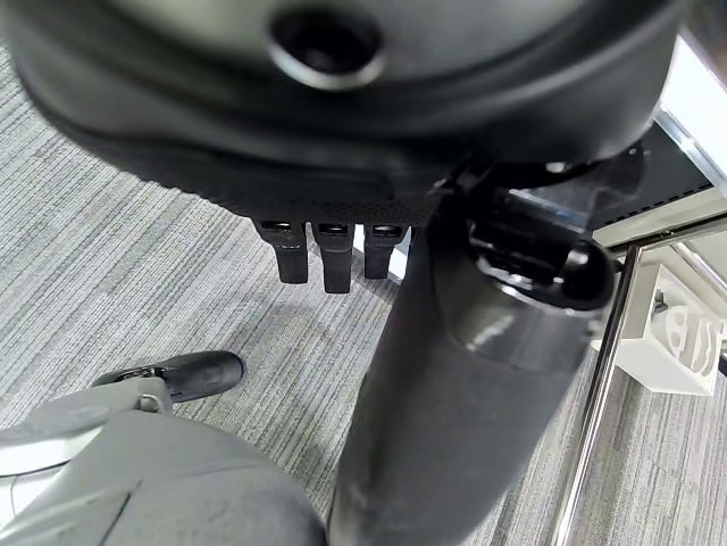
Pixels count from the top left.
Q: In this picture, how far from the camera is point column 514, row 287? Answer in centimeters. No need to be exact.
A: 7
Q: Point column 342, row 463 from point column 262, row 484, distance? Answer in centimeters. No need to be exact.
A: 5
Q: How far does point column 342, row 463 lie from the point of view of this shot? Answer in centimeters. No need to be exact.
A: 13
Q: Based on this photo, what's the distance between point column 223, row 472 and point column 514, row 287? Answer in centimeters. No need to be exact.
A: 15
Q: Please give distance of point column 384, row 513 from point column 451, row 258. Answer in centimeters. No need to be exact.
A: 9
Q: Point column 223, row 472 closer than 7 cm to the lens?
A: no
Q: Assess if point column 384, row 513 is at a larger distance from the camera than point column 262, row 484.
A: no
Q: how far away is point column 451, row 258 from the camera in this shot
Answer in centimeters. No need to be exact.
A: 8
